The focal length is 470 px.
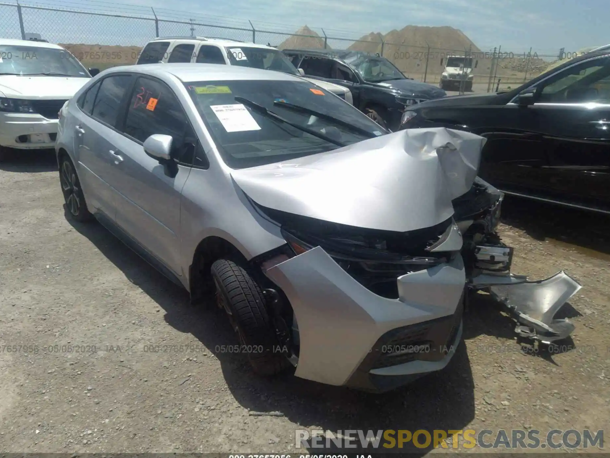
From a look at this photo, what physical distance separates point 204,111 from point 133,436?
200cm

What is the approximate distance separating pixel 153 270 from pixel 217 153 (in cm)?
164

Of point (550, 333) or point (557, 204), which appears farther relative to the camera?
point (557, 204)

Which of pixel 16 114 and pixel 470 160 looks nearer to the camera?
pixel 470 160

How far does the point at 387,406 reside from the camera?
8.55 ft

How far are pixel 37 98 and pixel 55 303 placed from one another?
4.71m

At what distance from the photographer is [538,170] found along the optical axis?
4.87 metres

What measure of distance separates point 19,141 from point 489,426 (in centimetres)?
722

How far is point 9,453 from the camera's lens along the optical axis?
2276 mm

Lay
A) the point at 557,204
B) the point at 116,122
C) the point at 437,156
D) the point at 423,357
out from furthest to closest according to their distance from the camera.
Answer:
the point at 557,204
the point at 116,122
the point at 437,156
the point at 423,357

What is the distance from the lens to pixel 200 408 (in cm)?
257

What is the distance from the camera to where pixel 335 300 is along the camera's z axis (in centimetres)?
220

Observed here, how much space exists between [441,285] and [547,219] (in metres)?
3.63

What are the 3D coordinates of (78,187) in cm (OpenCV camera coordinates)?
(-227, -41, 469)

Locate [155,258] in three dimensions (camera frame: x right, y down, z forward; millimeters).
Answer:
(-1111, 219, 3478)

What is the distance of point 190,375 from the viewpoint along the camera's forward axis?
2811mm

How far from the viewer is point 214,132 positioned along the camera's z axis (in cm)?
302

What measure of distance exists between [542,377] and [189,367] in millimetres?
2149

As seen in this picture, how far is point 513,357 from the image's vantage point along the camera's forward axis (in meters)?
3.02

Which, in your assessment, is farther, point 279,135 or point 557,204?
point 557,204

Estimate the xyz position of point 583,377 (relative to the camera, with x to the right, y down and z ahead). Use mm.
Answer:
(1696, 902, 2847)

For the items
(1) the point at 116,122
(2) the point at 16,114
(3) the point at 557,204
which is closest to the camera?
(1) the point at 116,122

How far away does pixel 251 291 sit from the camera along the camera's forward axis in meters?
2.53
